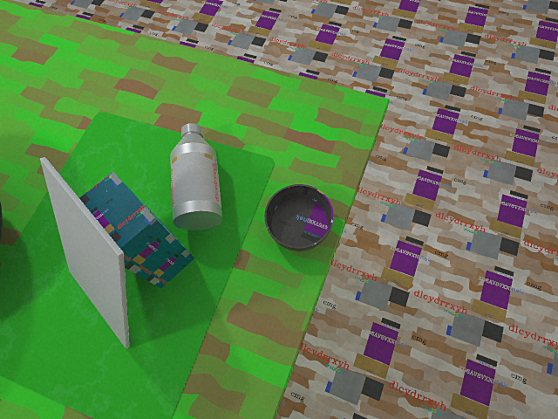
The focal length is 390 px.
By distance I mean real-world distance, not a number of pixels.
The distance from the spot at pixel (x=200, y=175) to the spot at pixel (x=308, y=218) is 15.4 centimetres.
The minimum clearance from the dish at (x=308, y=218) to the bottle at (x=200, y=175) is 5.5 centimetres.
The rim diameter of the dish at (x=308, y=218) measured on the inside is 8.4 centimetres.
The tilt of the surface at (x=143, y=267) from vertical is 0 degrees.
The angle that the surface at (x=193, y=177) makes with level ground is 11 degrees.
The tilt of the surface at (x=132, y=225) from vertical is 90 degrees.
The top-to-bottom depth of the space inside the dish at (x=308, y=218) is 2.8 centimetres.
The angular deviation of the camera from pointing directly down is 23 degrees.
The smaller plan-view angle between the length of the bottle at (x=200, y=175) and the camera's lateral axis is 82 degrees.
